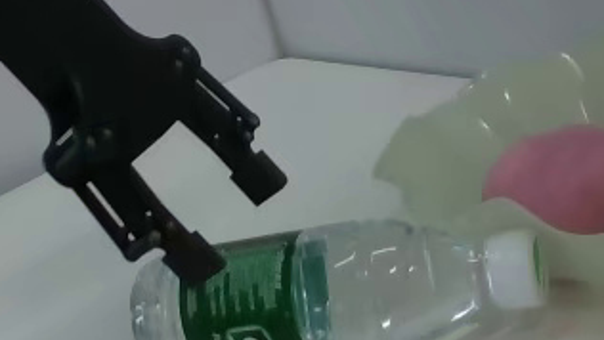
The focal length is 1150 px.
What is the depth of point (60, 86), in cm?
41.6
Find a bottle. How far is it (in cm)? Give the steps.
Position in the image: (348, 295)
Edge pixels: (134, 334), (540, 261)
Span in the image = √((540 − 134)² + (334 − 261)²) = 413 px
Real span ≈ 17.9 cm
Depth = focal length × real span ÷ span in the image = 1150 × 17.9 ÷ 413 = 49.8 cm
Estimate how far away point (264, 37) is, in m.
0.997
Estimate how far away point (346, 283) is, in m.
0.469
